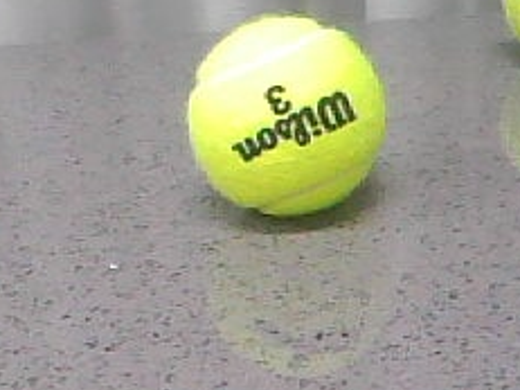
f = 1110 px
Side to side, the width of the yellow-green tennis ball at (x=287, y=102) is about six centimetres.
